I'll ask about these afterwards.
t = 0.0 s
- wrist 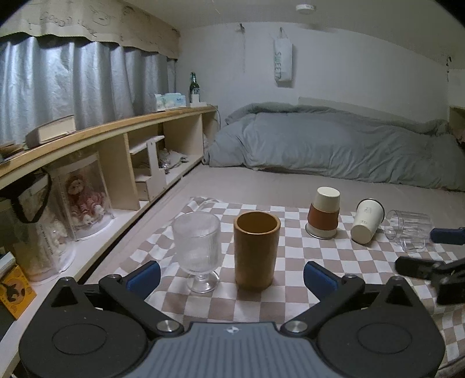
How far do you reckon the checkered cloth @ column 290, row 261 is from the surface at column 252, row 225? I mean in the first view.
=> Around 5.2 inches
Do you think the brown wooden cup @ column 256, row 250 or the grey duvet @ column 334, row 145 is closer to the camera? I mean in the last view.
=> The brown wooden cup
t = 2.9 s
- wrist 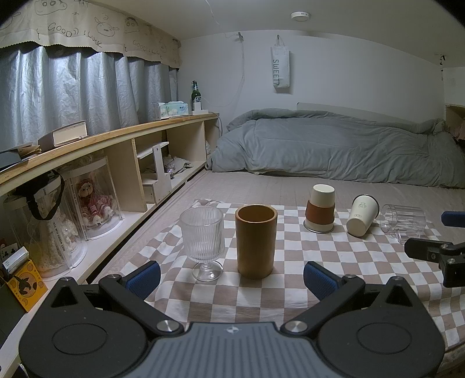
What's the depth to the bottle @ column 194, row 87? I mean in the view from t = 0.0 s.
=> Around 51.1 inches
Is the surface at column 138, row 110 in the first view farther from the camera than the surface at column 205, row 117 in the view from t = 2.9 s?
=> No
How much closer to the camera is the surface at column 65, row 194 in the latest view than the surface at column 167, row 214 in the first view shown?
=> 8.2 inches
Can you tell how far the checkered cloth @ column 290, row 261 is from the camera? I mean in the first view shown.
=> Around 16.3 inches
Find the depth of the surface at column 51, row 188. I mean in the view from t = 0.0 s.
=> Around 15.9 inches
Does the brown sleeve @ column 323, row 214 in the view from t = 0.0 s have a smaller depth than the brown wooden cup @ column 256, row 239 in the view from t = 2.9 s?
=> No
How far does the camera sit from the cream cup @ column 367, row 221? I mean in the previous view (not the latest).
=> Around 17.0 inches
